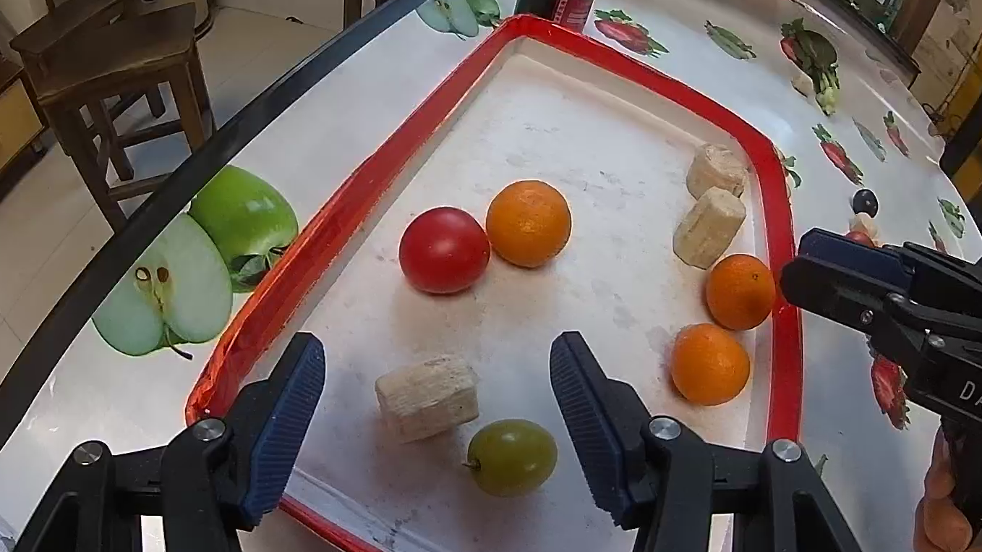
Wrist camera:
Jaw opening for the orange located at (528,215)? (in millimeters)
35
Which object lies further away from the lens, the red-rimmed white tray located at (540,101) or the orange located at (528,215)?
red-rimmed white tray
How broad is the red tomato located at (444,251)? (in millimeters)
33
Which lies at a shorter distance from the camera: the red tomato located at (444,251) or the green grape located at (513,457)?
green grape
